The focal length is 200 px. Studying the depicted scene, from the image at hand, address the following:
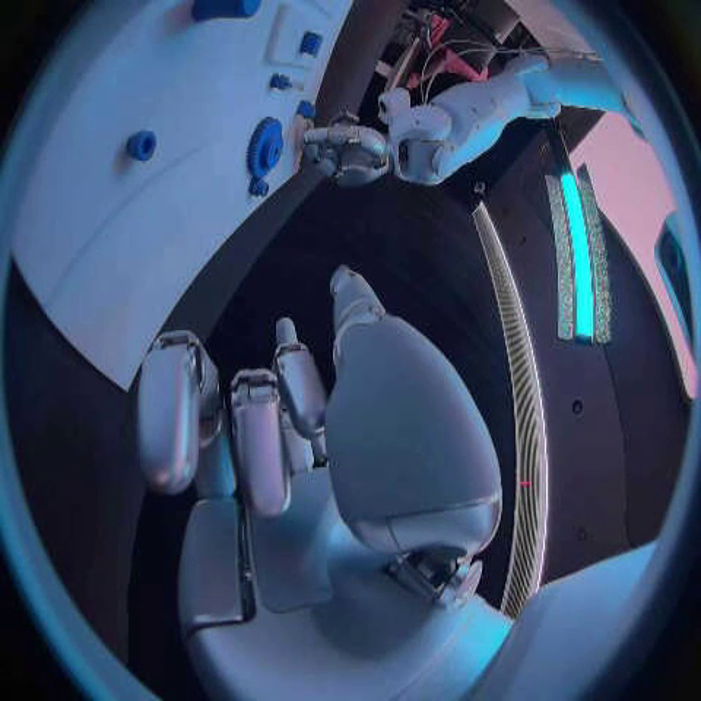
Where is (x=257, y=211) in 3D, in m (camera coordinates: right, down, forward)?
(-0.140, -0.180, 0.270)

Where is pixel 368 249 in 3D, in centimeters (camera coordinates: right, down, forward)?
(12.2, -40.8, 93.8)

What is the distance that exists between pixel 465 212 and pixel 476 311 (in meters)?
1.367

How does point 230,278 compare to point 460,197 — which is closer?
point 230,278

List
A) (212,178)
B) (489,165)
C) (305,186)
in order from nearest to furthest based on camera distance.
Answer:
(212,178) < (305,186) < (489,165)

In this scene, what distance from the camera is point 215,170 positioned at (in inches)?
5.15

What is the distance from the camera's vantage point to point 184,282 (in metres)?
0.161

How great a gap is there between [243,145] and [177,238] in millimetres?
104

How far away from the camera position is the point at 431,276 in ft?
3.445

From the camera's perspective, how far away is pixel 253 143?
0.155 meters

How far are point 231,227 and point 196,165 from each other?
10.4cm

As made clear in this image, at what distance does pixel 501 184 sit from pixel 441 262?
172.5 centimetres

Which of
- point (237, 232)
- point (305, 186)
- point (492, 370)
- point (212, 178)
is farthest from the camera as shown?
point (492, 370)

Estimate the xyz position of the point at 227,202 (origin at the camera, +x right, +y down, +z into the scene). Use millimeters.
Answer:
(-132, -133, 175)

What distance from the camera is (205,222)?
155mm

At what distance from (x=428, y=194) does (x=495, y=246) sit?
771 millimetres

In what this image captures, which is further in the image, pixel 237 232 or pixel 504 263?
pixel 504 263

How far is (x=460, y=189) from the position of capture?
192.4 centimetres

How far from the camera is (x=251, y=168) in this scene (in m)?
0.177

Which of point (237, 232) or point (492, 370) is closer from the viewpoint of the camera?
point (237, 232)

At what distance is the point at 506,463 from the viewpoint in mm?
812

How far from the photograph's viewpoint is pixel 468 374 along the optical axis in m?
0.897

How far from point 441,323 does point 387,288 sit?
33.0 centimetres
